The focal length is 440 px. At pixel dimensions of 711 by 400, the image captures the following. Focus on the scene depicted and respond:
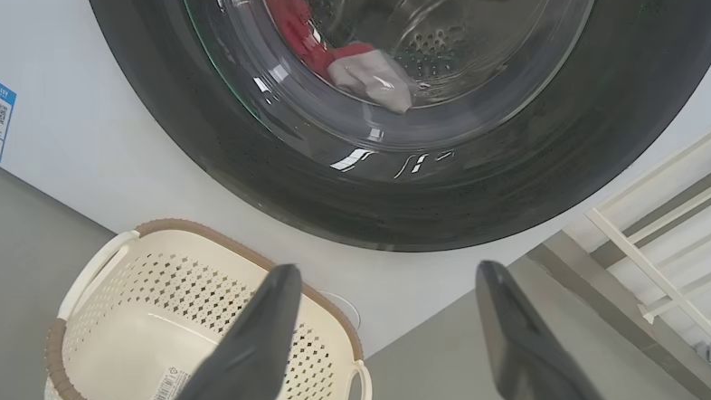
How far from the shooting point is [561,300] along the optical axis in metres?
1.48

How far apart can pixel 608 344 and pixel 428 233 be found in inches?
57.26

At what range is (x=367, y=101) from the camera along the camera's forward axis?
0.52m

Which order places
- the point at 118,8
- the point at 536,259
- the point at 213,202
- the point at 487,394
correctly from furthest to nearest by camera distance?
the point at 536,259 → the point at 487,394 → the point at 213,202 → the point at 118,8

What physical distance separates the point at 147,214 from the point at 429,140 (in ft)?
1.16

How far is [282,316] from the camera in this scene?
0.09 meters

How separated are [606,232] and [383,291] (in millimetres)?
1418

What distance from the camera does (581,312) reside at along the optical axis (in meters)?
1.54

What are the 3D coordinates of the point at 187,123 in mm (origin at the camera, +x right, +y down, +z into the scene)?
(-155, -69, 426)

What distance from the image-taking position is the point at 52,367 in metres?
0.33

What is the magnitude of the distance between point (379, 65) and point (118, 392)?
0.47m

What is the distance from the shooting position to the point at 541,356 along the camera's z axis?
71mm

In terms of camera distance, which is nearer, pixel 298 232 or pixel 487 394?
pixel 298 232

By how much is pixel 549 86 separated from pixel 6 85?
538mm

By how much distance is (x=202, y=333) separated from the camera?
1.921ft

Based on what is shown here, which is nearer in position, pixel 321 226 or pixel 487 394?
pixel 321 226

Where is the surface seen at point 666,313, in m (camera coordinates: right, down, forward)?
(1.336, 0.487, 1.750)

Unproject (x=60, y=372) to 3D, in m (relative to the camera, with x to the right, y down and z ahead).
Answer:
(-0.223, 0.131, 0.333)

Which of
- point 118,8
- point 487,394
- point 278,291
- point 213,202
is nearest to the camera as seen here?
point 278,291

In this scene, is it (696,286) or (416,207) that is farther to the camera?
(696,286)

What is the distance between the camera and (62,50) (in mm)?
449

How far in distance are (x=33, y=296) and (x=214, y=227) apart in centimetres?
20.9

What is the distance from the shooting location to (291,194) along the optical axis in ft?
1.48
